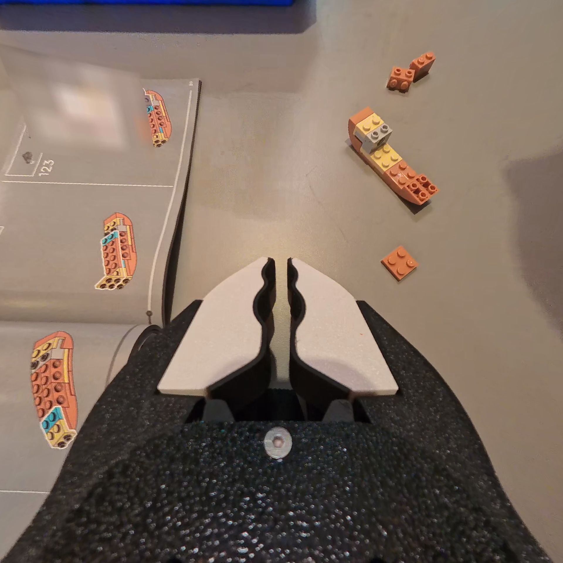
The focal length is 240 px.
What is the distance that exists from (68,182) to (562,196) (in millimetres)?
330

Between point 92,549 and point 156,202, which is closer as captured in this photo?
point 92,549

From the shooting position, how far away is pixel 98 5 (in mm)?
200

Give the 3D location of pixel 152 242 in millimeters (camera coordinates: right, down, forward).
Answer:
(-77, -23, 141)

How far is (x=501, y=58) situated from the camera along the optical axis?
0.606 ft

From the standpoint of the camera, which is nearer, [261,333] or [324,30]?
[261,333]

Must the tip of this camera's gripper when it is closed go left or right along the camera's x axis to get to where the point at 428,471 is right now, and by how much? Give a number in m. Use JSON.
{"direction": "right", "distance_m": 0.029}

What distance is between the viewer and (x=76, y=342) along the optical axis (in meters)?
0.108

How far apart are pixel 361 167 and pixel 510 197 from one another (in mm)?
100

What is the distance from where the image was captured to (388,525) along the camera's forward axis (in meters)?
0.039

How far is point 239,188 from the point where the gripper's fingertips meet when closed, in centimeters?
6.2

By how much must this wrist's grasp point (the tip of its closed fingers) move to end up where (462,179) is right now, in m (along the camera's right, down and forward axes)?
(0.124, -0.059, 0.019)

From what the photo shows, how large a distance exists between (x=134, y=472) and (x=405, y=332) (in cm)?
13.8

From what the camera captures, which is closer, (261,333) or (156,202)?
(261,333)

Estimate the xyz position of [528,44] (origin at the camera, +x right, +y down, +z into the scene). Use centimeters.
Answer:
(19.6, -18.9, 18.8)

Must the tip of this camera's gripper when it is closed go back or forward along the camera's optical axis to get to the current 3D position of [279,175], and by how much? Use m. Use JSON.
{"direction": "forward", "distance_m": 0.021}

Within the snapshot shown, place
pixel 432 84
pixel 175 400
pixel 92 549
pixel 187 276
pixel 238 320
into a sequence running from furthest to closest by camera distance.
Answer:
pixel 432 84, pixel 187 276, pixel 238 320, pixel 175 400, pixel 92 549

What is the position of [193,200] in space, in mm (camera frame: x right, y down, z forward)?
(-60, -55, 159)

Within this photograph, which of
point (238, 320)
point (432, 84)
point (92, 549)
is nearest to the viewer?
point (92, 549)

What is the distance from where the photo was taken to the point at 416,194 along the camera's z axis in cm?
15.0

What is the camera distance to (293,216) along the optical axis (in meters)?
0.156

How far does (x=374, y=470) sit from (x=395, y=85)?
9.13 inches

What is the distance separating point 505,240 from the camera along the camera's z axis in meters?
0.151

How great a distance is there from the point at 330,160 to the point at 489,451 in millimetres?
194

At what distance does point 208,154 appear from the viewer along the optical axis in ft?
0.549

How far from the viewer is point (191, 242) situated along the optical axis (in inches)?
6.00

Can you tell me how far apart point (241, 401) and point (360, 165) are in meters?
0.164
